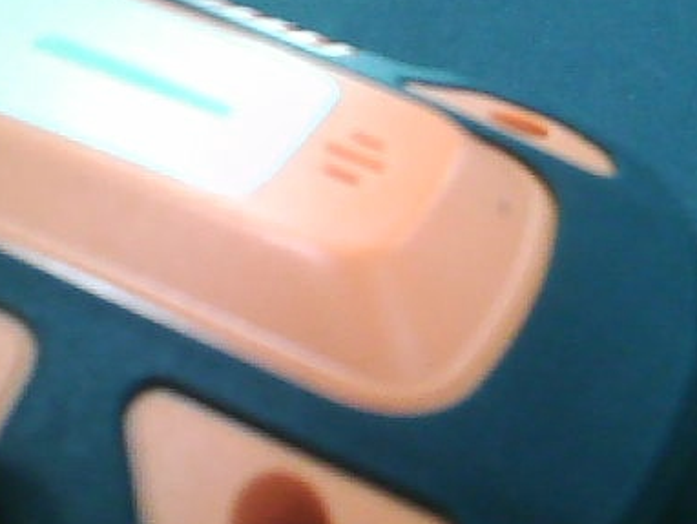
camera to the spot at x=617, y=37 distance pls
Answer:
around 47.1 cm
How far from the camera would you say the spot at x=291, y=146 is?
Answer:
around 6.7 cm
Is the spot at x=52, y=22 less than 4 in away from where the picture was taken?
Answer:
yes
